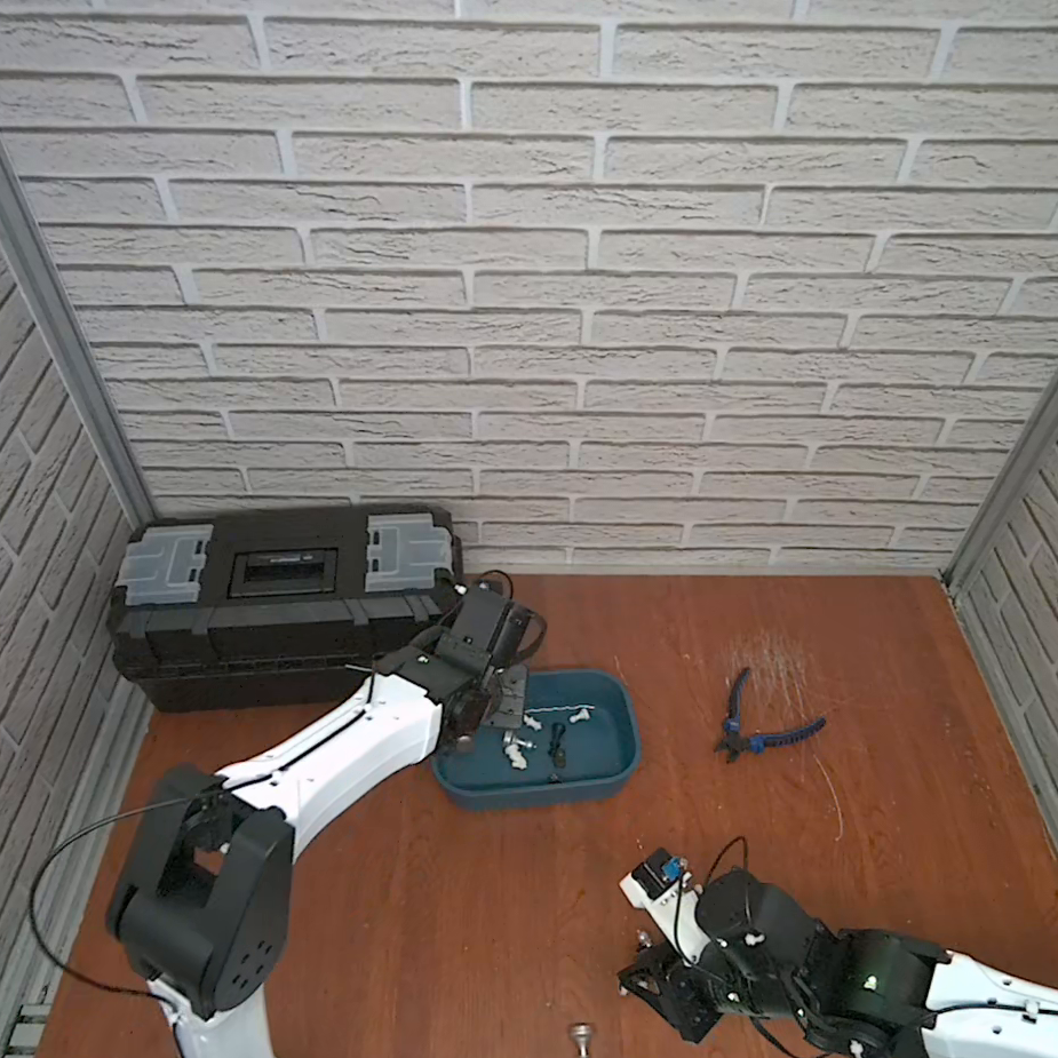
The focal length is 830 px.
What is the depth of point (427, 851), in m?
0.952
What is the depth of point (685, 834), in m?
0.968
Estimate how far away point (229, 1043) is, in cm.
56.4
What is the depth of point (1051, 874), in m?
0.938
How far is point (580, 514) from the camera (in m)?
1.196
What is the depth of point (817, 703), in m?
1.087
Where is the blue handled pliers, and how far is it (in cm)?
(733, 742), 103.2 cm
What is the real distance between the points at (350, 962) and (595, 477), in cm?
69.3
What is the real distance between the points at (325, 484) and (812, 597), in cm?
71.9
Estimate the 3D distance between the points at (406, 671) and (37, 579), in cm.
54.4
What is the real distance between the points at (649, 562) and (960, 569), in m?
0.460
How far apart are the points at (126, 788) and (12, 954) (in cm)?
20.8
